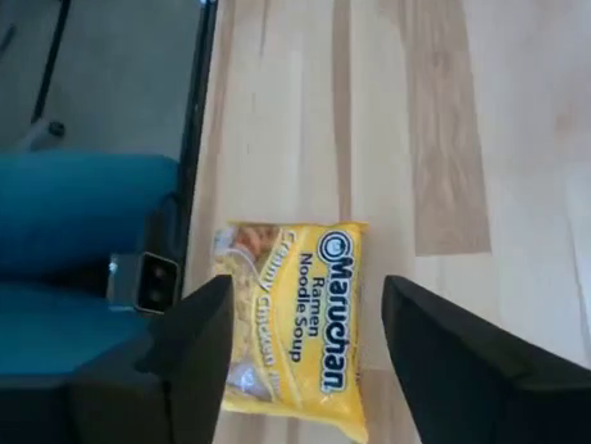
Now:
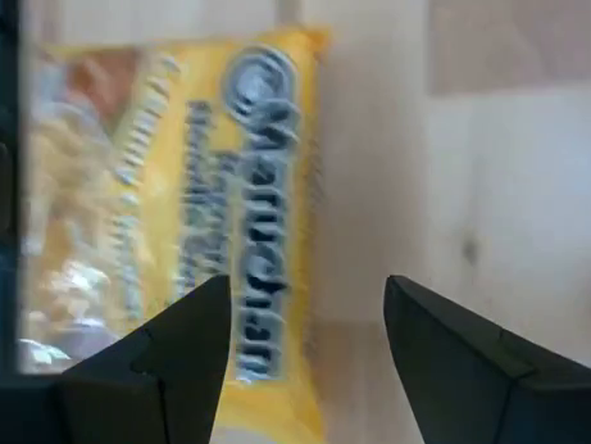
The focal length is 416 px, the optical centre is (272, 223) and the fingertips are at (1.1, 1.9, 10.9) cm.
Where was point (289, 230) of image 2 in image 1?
[350, 315]
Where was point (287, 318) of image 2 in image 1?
[348, 359]
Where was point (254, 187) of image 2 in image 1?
[334, 295]
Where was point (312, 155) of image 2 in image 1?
[360, 281]
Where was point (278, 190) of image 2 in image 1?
[346, 296]
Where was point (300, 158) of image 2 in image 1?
[355, 282]
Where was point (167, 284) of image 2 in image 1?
[288, 341]
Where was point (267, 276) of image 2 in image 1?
[339, 337]
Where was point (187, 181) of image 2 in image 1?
[300, 291]
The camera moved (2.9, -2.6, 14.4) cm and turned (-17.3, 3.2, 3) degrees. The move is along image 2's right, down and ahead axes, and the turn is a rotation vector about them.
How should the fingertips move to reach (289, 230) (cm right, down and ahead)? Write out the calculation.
In image 1: (350, 315)
Lens distortion: small
Without the rotation = (350, 315) rotated by (17.3, -3.2, -3) degrees = (326, 184)
Disparity in y = 184 - 230 = -46 px
Pixels from centre = 184 - 223 = -39 px
Depth = (focal length * move down - pixels from centre * move ahead) / disparity = (416 * (-2.6) - (-39) * 14.4) / (-46) = (-1081.6 - (-561.6)) / (-46) = -520 / (-46) = 11.3 cm
Right of the camera = (x - centre x) * depth / focal length = (289 - 272) * 11.3 / 416 = 0.5 cm
Down from the camera = (y - centre y) * depth / focal length = (230 - 223) * 11.3 / 416 = 0.2 cm
Offset = (right, down, depth) - fingertips = (0.5, 0.2, 11.3) - (1.1, 1.9, 10.9) = (-0.6, -1.7, 0.4) cm
Would the fingertips close on that exact spot? maybe
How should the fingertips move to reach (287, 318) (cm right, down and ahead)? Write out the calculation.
In image 1: (348, 359)
Lens distortion: small
Without the rotation = (348, 359) rotated by (17.3, -3.2, -3) degrees = (324, 225)
Disparity in y = 225 - 318 = -93 px
Pixels from centre = 225 - 223 = 2 px
Depth = (focal length * move down - pixels from centre * move ahead) / disparity = (416 * (-2.6) - 2 * 14.4) / (-93) = (-1081.6 - 28.8) / (-93) = -1110.4 / (-93) = 11.9 cm
Right of the camera = (x - centre x) * depth / focal length = (287 - 272) * 11.9 / 416 = 0.4 cm
Down from the camera = (y - centre y) * depth / focal length = (318 - 223) * 11.9 / 416 = 2.7 cm
Offset = (right, down, depth) - fingertips = (0.4, 2.7, 11.9) - (1.1, 1.9, 10.9) = (-0.7, 0.8, 1.0) cm
Would the fingertips close on that exact spot? maybe
